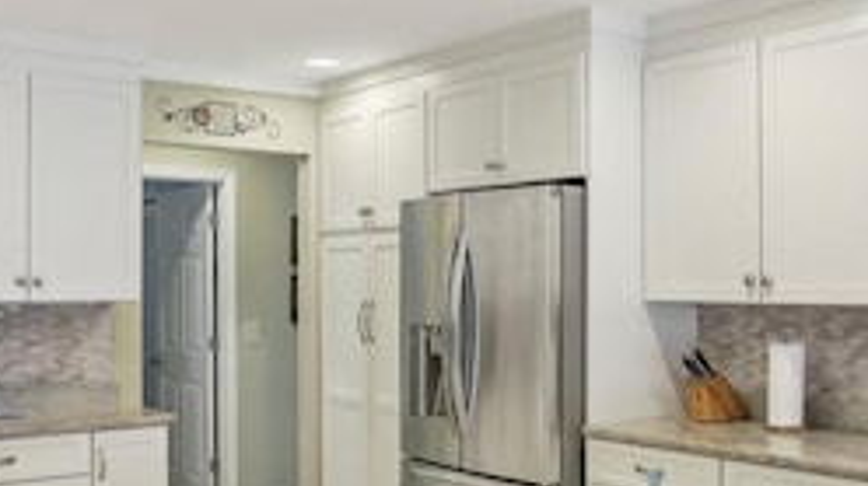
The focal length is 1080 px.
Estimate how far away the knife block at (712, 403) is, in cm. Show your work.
Edges: (683, 401), (746, 401)
Real size ≈ 22.2 cm
Size in the image = 746 - 683 = 63 px
Depth = focal length · real size / size in the image = 1080 · 22.2 / 63 = 380.6 cm
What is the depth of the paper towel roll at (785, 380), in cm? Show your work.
Edges: (785, 340), (785, 430)
Real size ≈ 30.0 cm
Size in the image = 430 - 340 = 90 px
Depth = focal length · real size / size in the image = 1080 · 30.0 / 90 = 360.0 cm
